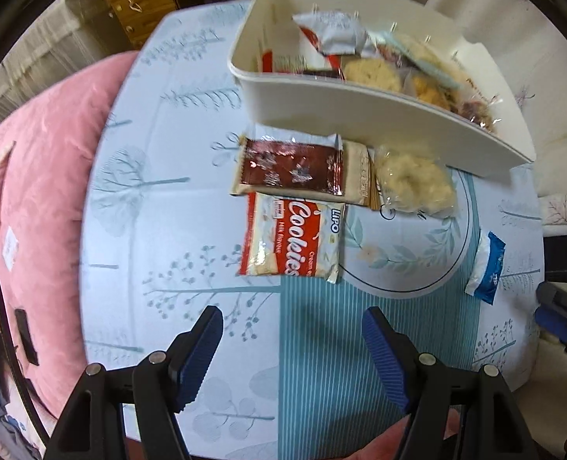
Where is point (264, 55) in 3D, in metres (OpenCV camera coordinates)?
(-0.019, -0.169, 0.187)

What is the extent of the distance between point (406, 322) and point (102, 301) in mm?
301

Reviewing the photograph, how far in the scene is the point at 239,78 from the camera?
0.134m

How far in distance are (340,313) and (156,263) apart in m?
0.169

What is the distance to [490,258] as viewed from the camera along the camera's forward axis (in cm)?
18.6

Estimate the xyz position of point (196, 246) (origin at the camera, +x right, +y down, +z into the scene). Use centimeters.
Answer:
(-7.5, 1.3, 19.8)

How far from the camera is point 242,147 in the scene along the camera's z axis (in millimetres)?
184

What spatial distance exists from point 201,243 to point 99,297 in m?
0.131

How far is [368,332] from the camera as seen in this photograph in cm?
10.2

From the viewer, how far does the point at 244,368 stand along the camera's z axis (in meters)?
0.181

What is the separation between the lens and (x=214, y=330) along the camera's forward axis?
10.0cm

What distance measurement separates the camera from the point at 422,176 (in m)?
0.181

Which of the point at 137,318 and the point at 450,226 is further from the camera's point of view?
the point at 450,226

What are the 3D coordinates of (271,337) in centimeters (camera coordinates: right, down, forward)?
(-1.1, 9.0, 18.6)

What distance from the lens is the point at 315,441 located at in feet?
0.548

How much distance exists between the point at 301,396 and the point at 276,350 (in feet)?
0.172

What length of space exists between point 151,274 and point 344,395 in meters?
0.211

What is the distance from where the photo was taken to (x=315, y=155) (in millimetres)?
181

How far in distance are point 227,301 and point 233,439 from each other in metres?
0.148

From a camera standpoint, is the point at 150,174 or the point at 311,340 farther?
the point at 150,174

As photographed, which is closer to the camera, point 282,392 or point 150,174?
point 282,392
